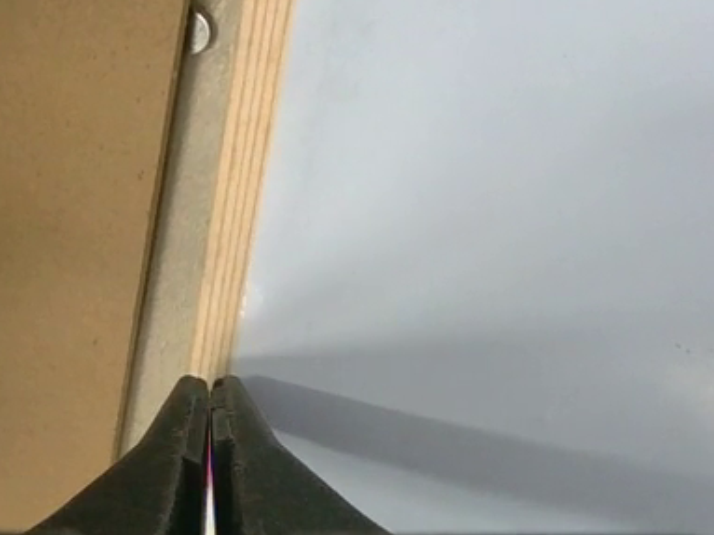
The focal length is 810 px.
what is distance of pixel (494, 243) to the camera 14.5 centimetres.
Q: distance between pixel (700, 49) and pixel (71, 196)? 12.1 centimetres.
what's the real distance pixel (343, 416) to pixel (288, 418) 1.3 centimetres.
